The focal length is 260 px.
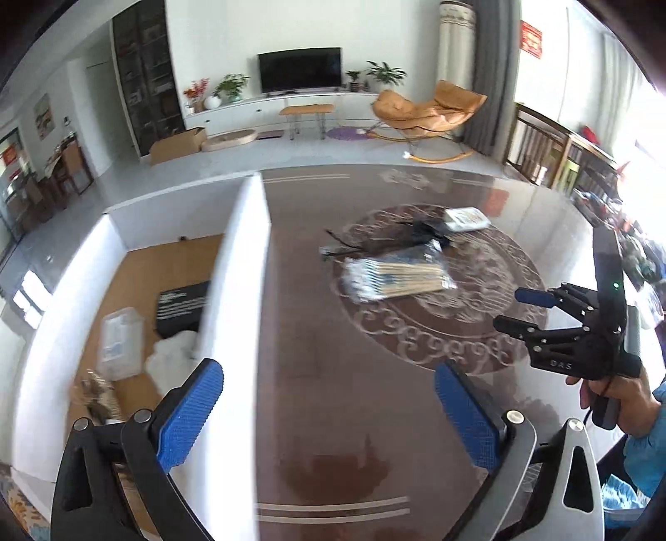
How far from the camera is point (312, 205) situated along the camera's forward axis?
0.441 metres

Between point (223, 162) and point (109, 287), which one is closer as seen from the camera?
point (109, 287)

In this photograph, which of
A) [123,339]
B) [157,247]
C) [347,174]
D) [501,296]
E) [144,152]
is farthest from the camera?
[144,152]

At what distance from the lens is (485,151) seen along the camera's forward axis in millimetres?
1949

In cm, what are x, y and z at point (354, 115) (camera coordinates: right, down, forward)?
(30.2, -183.9, 226.7)

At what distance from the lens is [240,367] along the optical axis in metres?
0.210

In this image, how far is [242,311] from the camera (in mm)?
239

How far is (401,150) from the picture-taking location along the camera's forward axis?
1.854 metres

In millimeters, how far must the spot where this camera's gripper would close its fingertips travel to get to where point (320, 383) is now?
126

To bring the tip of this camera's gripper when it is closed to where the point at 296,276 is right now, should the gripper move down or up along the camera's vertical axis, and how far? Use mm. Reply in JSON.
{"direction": "up", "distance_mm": 50}

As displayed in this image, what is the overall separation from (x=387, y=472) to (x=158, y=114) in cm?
354.8

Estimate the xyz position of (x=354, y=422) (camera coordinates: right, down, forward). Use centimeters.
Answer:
(2.6, 12.4, 21.6)

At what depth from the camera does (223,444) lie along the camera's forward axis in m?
0.140

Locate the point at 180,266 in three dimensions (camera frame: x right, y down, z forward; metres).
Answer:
(-0.221, -0.034, 0.343)

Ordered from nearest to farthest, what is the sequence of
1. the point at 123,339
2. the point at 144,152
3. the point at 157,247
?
the point at 123,339 → the point at 157,247 → the point at 144,152

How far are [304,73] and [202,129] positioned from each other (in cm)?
124.3

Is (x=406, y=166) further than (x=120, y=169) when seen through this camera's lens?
No

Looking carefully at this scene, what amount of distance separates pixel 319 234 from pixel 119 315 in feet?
1.076

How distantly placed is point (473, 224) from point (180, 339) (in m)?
0.465

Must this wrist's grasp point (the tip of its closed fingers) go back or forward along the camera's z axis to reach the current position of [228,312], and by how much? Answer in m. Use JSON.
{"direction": "forward", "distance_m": 0.067}

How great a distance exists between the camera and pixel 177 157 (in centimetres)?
217.8

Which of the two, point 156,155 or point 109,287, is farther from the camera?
point 156,155

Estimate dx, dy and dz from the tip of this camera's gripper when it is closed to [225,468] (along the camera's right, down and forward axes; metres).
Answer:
(-0.068, 0.086, 0.001)

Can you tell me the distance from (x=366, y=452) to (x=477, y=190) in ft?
1.888

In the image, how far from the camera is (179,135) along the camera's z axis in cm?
198.4

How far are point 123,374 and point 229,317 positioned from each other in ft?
0.625

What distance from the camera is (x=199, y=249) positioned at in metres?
0.365
